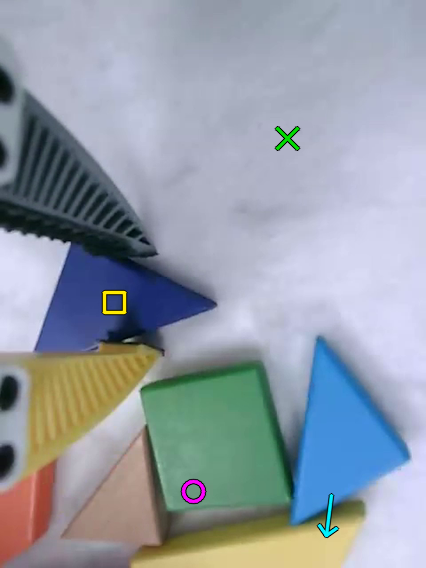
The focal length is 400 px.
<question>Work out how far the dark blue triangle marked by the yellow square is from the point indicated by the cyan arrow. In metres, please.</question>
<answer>Around 0.080 m.</answer>
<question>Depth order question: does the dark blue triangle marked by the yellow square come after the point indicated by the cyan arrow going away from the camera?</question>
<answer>Yes.</answer>
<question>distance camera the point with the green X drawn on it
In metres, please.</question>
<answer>It's 0.107 m away.</answer>
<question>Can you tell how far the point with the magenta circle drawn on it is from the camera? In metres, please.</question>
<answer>Somewhere near 0.106 m.</answer>
